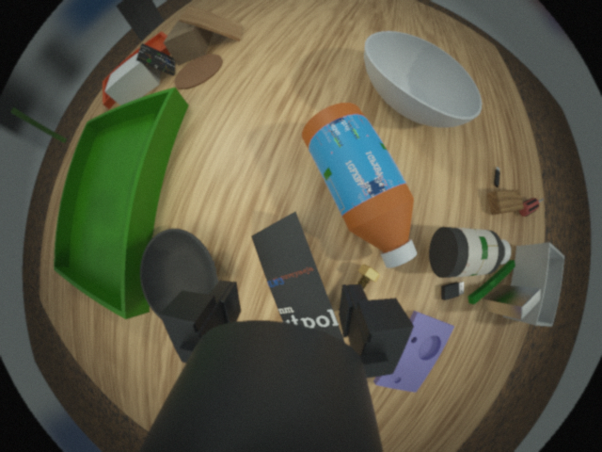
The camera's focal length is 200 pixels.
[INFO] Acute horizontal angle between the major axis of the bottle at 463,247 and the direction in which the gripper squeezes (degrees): 3
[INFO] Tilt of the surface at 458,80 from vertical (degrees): 17
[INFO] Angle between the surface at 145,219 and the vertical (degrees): 0
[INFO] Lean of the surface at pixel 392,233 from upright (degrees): 52
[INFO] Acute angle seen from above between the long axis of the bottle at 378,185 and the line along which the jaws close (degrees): 65
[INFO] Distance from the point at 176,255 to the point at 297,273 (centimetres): 13.8
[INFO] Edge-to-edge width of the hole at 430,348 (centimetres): 3.2
